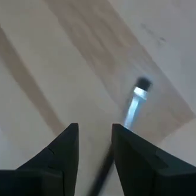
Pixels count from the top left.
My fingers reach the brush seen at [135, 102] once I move 1.4 inches right, 0.0 inches up and 1.6 inches forward.
